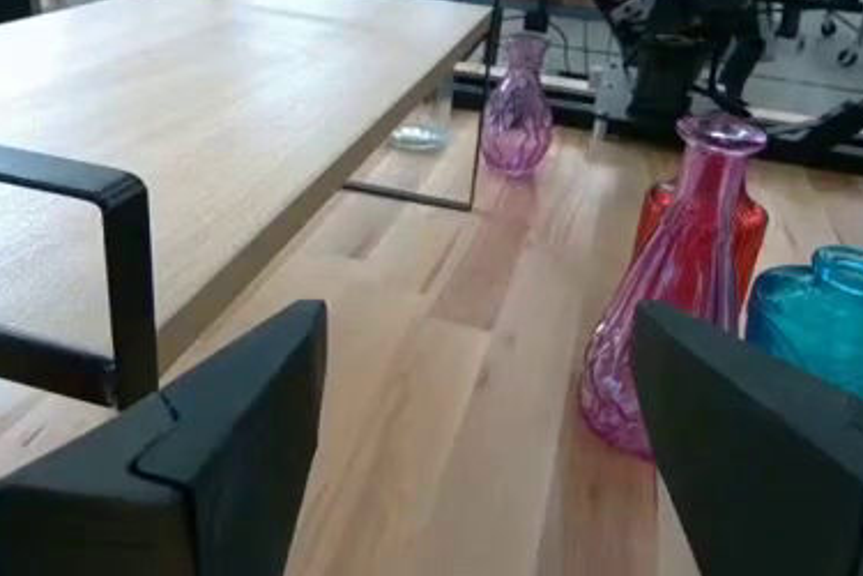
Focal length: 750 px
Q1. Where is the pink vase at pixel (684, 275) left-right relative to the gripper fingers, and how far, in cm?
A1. 9.5 cm right or so.

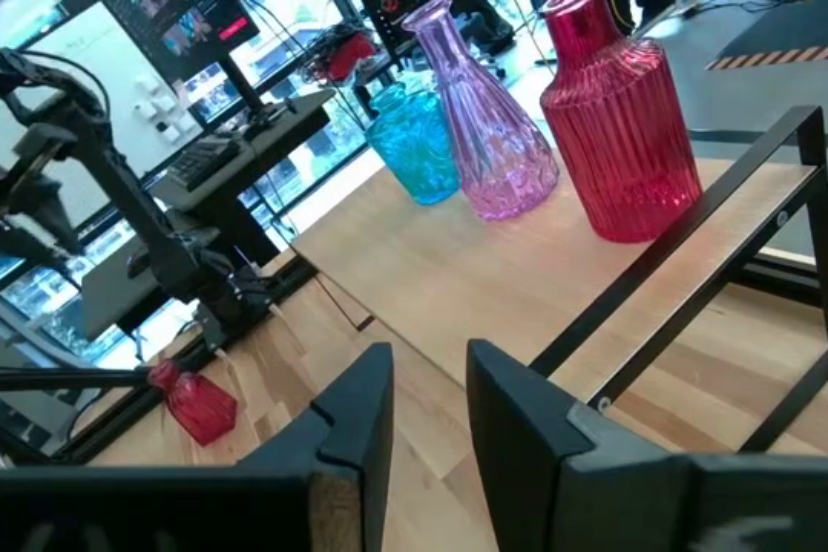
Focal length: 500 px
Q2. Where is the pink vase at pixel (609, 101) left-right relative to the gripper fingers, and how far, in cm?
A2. 9.2 cm right or so.

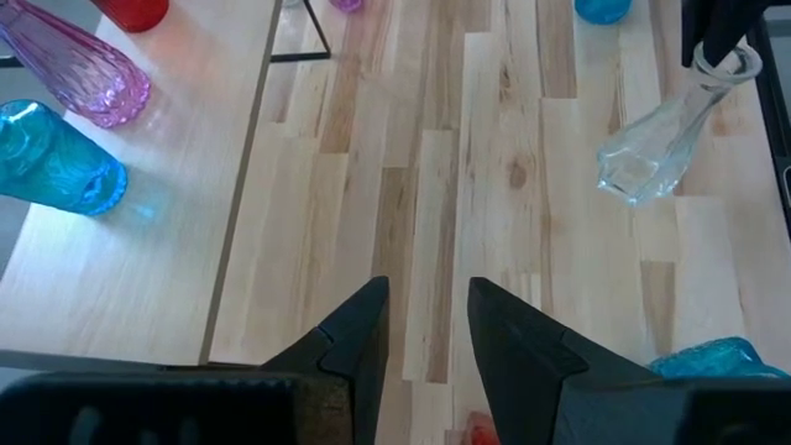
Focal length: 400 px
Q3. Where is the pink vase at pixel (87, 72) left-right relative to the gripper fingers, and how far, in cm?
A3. 27.0 cm left or so.

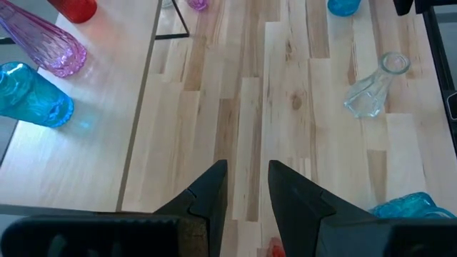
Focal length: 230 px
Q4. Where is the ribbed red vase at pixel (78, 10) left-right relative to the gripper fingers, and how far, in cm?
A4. 26.9 cm left or so.

